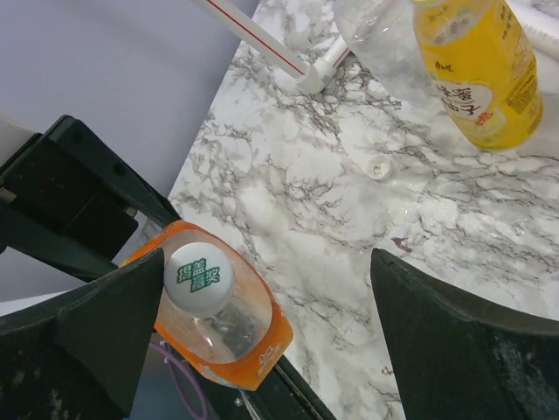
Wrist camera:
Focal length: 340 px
Left of the end effector or right of it, where's the slender yellow bottle at pixel <474, 45>?
right

distance left right from fingers to the pale translucent bottle cap at pixel <198, 276> in cm?
left 3.0 centimeters

